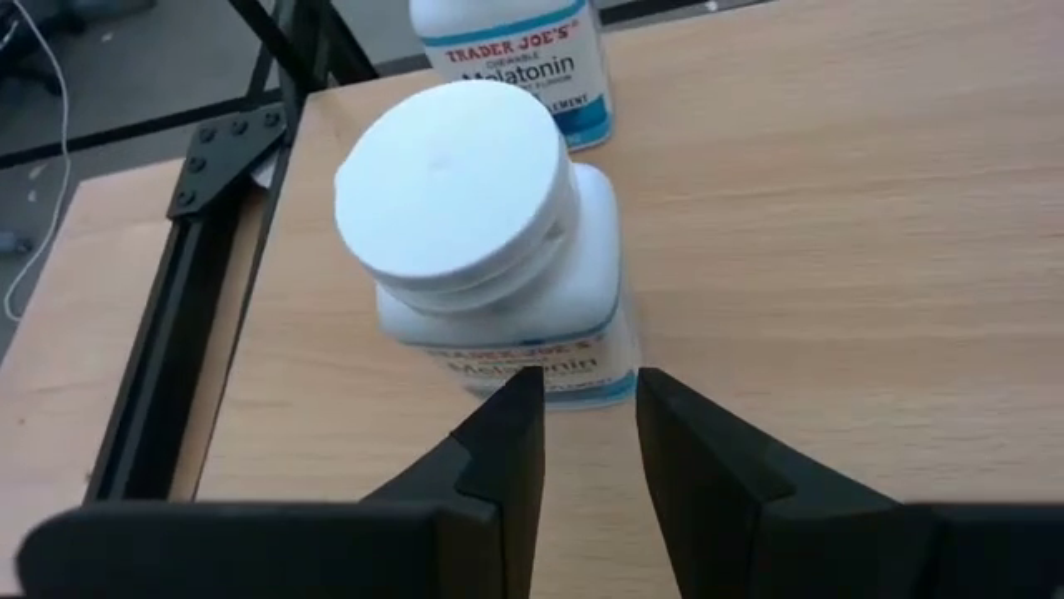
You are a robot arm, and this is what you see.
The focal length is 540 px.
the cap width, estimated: 37 millimetres
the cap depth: 83 millimetres
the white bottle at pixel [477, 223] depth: 79 millimetres
